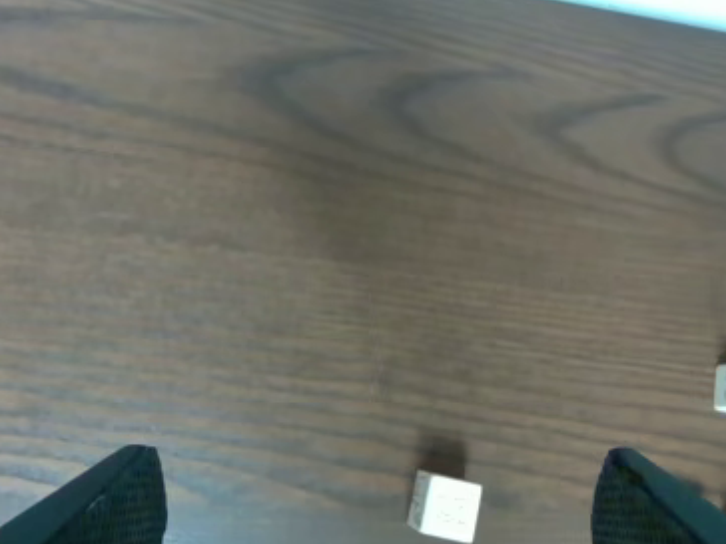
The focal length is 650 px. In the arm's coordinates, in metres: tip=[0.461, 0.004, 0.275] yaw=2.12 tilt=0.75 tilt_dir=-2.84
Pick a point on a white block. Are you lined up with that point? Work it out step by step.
White block: at (445, 497)
Where the gripper would land if it went straight down: (257, 440)
Offset right in the image ≈ 0.100 m
Offset up in the image ≈ -0.028 m
Image right, in the arm's axes = (cos(yaw), sin(yaw)) = (cos(2.12), sin(2.12)) = (-0.522, 0.853)
Image up, in the arm's axes = (-sin(yaw), cos(yaw)) = (-0.853, -0.522)
Move = offset right × image right + offset up × image up = 0.100 × (-0.522, 0.853) + (-0.028) × (-0.853, -0.522) = (-0.028, 0.100) m
New position = tip + move = (0.461, 0.004) + (-0.028, 0.100) = (0.433, 0.104) m
Distance to move = √((-0.028)² + 0.100²) = 0.104 m
Lined up (within 0.02 m)? 0.104 ≥ 0.02, so no
